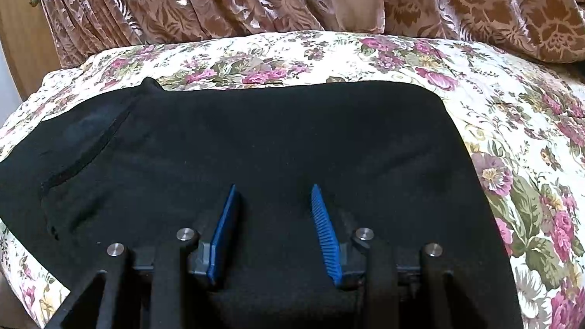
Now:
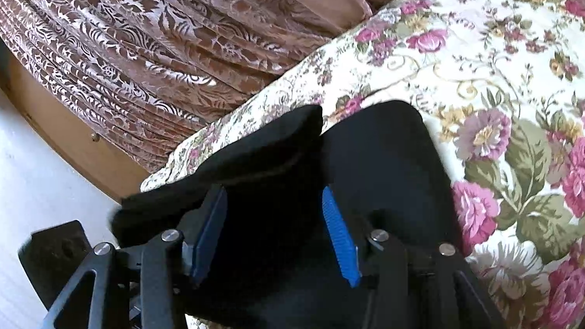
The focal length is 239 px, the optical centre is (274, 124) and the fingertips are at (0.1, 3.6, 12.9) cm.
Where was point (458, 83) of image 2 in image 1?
[466, 123]
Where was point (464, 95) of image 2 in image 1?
[475, 134]
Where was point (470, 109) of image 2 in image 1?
[477, 148]
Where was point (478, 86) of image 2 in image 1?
[485, 134]
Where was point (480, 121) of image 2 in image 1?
[485, 162]
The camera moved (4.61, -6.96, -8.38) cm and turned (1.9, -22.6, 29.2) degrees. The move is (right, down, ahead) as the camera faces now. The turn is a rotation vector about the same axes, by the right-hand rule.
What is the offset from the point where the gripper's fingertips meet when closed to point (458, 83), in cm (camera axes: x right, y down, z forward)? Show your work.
In image 1: (466, 123)
Lens distortion: too large to triangulate
Depth by eye ≈ 19.0 cm
Right of the camera ≈ 19.0 cm
Down from the camera ≈ -4.3 cm
Offset = (right, down, depth) - fingertips = (19.0, -4.3, 19.0) - (0.1, 3.6, 12.9) = (18.9, -7.9, 6.1) cm
If I closed now, would that point be between the fingertips? no
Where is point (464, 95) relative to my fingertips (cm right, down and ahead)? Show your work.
In image 1: (475, 134)
Lens distortion: too large to triangulate
Depth by eye ≈ 17.7 cm
Right of the camera ≈ 18.5 cm
Down from the camera ≈ -2.9 cm
Offset = (right, down, depth) - fingertips = (18.5, -2.9, 17.7) - (0.1, 3.6, 12.9) = (18.4, -6.5, 4.8) cm
If I closed now, would that point be between the fingertips? no
